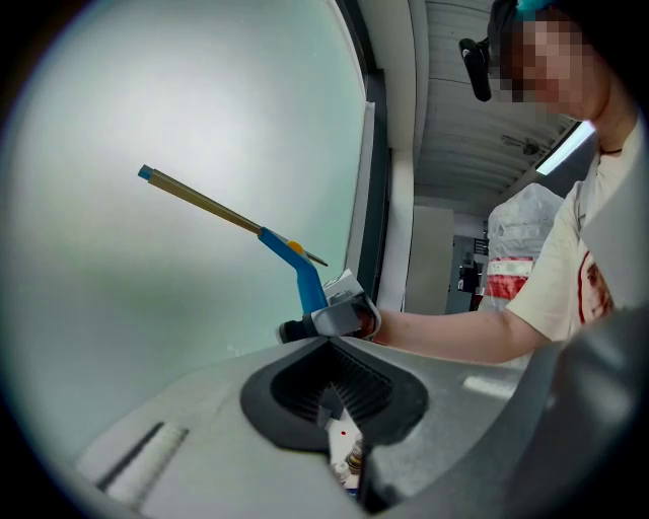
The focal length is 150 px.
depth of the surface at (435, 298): 119.4 centimeters
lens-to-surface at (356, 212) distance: 59.0 centimeters
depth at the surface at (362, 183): 59.4 centimeters
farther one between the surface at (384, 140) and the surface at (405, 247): The surface at (405, 247)
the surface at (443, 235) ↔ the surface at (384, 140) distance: 104.7 centimeters
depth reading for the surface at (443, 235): 119.0 centimeters
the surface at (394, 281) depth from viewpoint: 134.1 centimeters
